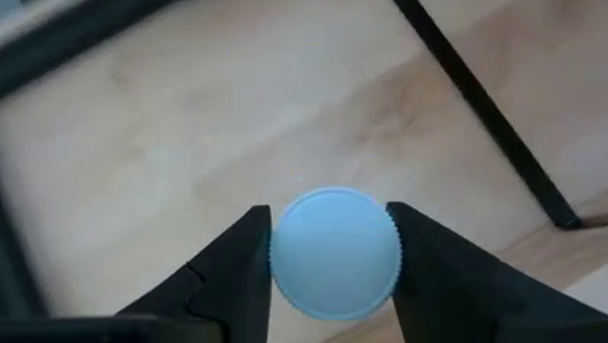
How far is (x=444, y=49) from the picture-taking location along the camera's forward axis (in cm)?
24.5

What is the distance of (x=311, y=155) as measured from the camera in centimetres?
23.7

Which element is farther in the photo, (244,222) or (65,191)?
(65,191)

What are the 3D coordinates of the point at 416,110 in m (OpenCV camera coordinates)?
(0.057, -0.031, 0.239)

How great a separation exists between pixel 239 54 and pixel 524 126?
0.496ft

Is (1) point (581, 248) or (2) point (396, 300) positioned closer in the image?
(2) point (396, 300)

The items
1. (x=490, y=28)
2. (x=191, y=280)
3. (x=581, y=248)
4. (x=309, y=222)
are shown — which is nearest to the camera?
(x=191, y=280)

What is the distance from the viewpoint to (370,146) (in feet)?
0.776

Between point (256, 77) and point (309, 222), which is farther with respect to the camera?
point (256, 77)

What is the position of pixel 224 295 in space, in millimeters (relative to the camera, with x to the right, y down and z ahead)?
(-11, 17, 65)

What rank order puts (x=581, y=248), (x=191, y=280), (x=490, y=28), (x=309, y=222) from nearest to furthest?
(x=191, y=280), (x=309, y=222), (x=581, y=248), (x=490, y=28)

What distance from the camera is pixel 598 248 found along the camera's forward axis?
22.4cm

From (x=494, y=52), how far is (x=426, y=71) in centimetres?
3.7

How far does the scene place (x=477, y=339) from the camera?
66mm

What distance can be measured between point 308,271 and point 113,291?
0.172 metres

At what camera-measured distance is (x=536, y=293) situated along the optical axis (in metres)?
0.067

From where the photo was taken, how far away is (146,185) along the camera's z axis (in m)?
0.237

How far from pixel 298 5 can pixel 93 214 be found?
0.510ft

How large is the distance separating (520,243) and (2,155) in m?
0.268

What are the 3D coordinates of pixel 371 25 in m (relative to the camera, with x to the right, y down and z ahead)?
(0.036, -0.079, 0.249)

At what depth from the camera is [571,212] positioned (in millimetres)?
226

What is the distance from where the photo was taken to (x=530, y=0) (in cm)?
24.8

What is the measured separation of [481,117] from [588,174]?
2.20 inches
